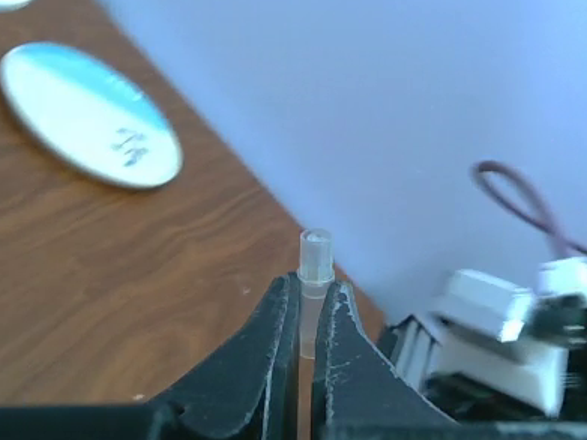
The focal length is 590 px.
Operator: quick q: the spot at (527, 63) under 100 centimetres from the cam? Reply YES or NO.
Robot: YES.
Operator: depth of the spot at (434, 0)
Measure in centimetres.
Robot: 77.2 centimetres.
Operator: How far from the camera would you say the spot at (230, 170) is in centimetres?
Robot: 81.7 centimetres.
Operator: In terms of depth, which comes first from the camera: the spot at (98, 23) or the spot at (18, 340)?
Robot: The spot at (18, 340).
Operator: Could you tell me how far apart the spot at (18, 340) and the spot at (98, 23) really are in centimetres?
Robot: 55.6 centimetres.
Operator: How far is the spot at (365, 352) from where the picture was taken in centimetres?
Robot: 9.6 centimetres.
Operator: what depth is the spot at (527, 12) at
Measure in centimetres.
Robot: 73.3 centimetres.
